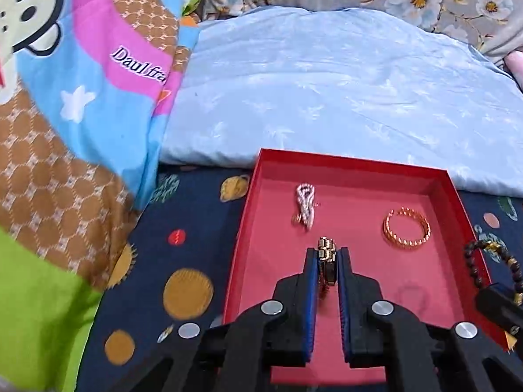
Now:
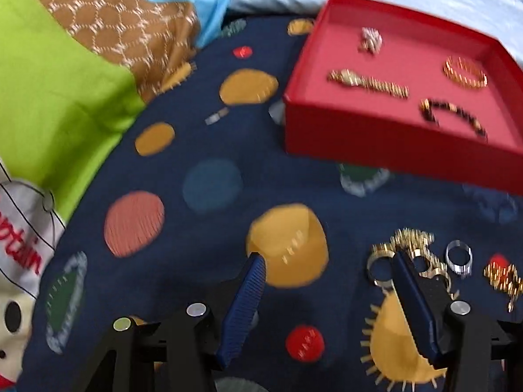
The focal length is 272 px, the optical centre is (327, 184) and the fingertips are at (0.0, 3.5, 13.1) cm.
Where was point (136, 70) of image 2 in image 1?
[83, 271]
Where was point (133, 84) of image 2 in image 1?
[85, 284]
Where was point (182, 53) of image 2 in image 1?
[121, 235]
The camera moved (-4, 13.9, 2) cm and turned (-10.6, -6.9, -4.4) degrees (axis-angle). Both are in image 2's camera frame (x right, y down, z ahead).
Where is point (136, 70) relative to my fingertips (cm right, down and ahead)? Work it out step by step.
In image 1: (83, 271)
Lens distortion: too large to triangulate
Depth ≈ 19.2 cm
Right of the camera ≈ -17.9 cm
Down from the camera ≈ -10.8 cm
Offset = (right, down, depth) - fingertips = (-17.9, -10.8, 19.2) - (0.0, 3.5, 13.1) = (-17.9, -14.3, 6.1) cm
Is that point where the fingertips would close? no
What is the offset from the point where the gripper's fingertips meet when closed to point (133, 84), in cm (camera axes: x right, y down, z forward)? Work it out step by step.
In image 1: (85, 284)
Lens distortion: too large to triangulate
Depth ≈ 19.5 cm
Right of the camera ≈ -18.2 cm
Down from the camera ≈ -9.5 cm
Offset = (right, down, depth) - fingertips = (-18.2, -9.5, 19.5) - (0.0, 3.5, 13.1) = (-18.2, -13.0, 6.4) cm
Is that point where the fingertips would close? no
